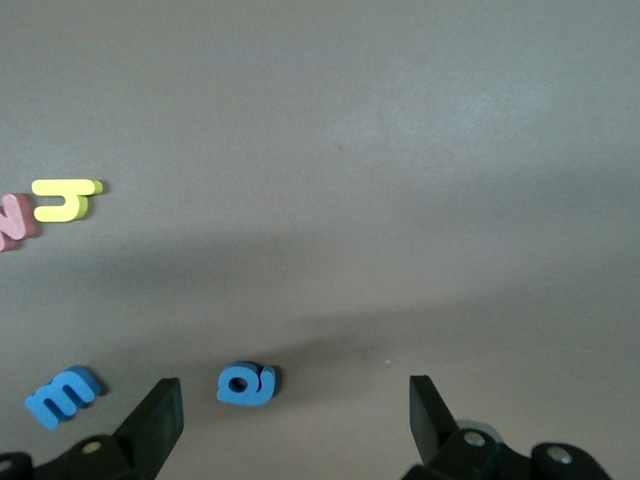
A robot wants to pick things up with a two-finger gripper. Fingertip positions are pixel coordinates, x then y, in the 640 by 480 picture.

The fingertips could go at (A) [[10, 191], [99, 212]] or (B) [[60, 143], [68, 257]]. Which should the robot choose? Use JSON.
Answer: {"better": "B", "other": "blocked"}

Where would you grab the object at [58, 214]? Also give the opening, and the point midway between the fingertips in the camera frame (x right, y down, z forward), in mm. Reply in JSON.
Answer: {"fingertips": [[68, 161], [74, 240]], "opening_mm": 44, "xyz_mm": [-141, -23, 216]}

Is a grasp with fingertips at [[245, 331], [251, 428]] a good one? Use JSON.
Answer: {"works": true}

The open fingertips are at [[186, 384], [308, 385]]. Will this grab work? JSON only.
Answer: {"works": true}

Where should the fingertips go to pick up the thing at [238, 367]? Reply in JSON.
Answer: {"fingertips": [[245, 415], [250, 344]]}

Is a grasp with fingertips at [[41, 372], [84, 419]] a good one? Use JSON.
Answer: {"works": true}

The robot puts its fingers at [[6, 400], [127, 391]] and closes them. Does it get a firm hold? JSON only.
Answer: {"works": true}

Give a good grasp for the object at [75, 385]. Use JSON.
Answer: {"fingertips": [[40, 364], [92, 422]]}

